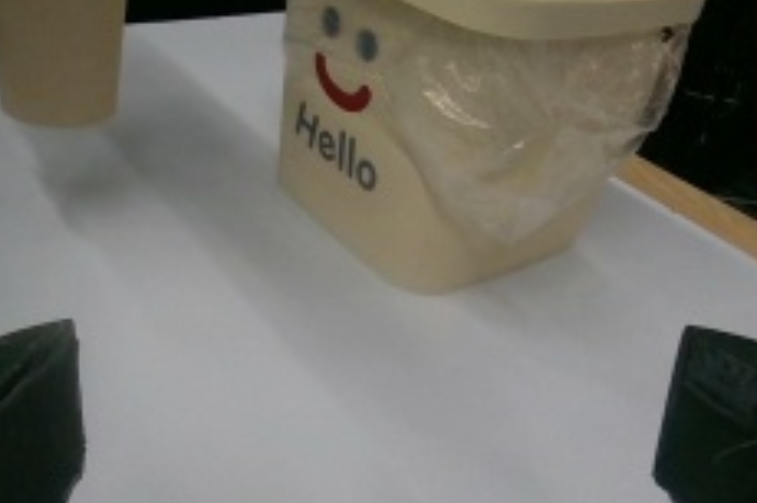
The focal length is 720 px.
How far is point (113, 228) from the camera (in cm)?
37.0
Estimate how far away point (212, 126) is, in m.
0.471
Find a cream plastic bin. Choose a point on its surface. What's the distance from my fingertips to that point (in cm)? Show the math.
Where the fingertips would meet: at (354, 369), depth ≈ 11.2 cm
Cream plastic bin: at (485, 47), depth ≈ 28.1 cm
Forward = object depth − fingertip depth = 28.1 − 11.2 = 16.9 cm
Right of the fingertips ≈ 6.5 cm
Down from the fingertips ≈ -11.7 cm
Total distance = √(forward² + right² + down²) = √(16.9² + 6.5² + (-11.7)²) = 21.6 cm
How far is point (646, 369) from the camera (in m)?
0.334
